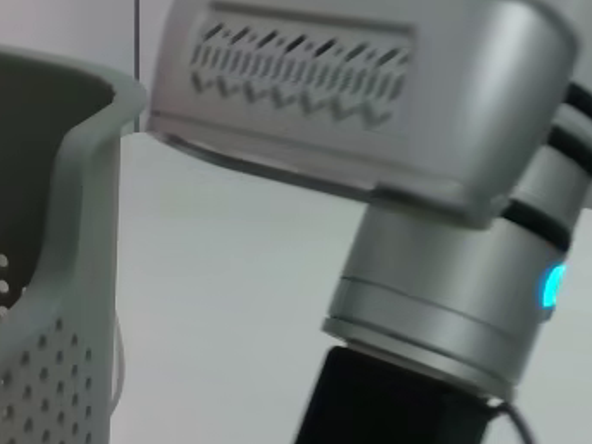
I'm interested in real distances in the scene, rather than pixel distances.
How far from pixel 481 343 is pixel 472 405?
0.051 feet

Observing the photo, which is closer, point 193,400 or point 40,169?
point 40,169

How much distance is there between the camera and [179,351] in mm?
566

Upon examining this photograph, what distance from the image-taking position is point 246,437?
1.626 ft

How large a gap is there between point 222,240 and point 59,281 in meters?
0.44

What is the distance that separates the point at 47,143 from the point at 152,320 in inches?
9.98

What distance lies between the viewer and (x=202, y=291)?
0.64 m

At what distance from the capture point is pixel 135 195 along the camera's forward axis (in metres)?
0.77

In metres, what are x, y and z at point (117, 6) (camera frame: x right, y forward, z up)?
(-0.139, 0.844, 0.169)

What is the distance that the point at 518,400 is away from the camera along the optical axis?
1.787ft

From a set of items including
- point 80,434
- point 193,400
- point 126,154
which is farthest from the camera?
point 126,154

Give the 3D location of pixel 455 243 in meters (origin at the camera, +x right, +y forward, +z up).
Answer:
(0.036, 0.236, -0.005)

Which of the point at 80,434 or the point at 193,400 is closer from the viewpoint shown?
the point at 80,434

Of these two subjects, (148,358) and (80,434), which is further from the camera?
(148,358)

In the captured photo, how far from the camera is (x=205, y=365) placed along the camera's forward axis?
1.818ft

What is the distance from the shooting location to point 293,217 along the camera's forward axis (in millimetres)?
754

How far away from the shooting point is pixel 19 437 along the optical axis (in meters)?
0.28

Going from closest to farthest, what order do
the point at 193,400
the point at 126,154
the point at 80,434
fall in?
the point at 80,434 < the point at 193,400 < the point at 126,154

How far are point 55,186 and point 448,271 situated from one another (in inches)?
4.12

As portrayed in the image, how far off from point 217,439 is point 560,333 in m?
0.24

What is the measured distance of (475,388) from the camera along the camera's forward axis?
235 millimetres

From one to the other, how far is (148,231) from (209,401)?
0.21m

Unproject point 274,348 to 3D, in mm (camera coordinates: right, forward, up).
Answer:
(-12, 577, -70)
